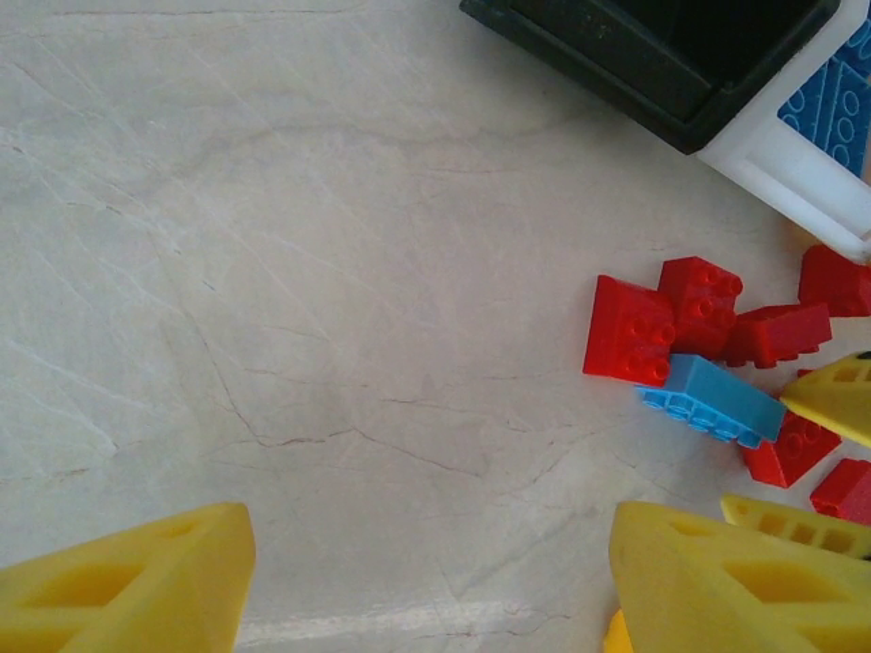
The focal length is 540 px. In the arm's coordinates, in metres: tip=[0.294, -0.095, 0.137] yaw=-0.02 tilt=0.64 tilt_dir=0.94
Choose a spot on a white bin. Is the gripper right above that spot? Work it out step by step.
White bin: pixel (803, 170)
Where the gripper would land: (307, 438)
Offset right in the image: about 0.208 m
Offset up in the image: about 0.112 m
Image right, in the arm's axes = (cos(yaw), sin(yaw)) = (cos(-0.02), sin(-0.02)) = (1.000, -0.020)
Image up, in the arm's axes = (-sin(yaw), cos(yaw)) = (0.020, 1.000)
Move = offset right * image right + offset up * image up = 0.208 * (1.000, -0.020) + 0.112 * (0.020, 1.000) = (0.210, 0.108) m
Goal = tip + move = (0.294, -0.095) + (0.210, 0.108) = (0.504, 0.013) m
Length of the move = sqrt(0.210^2 + 0.108^2) = 0.236 m
Lined up (within 0.02 m)? 0.236 >= 0.02, so no
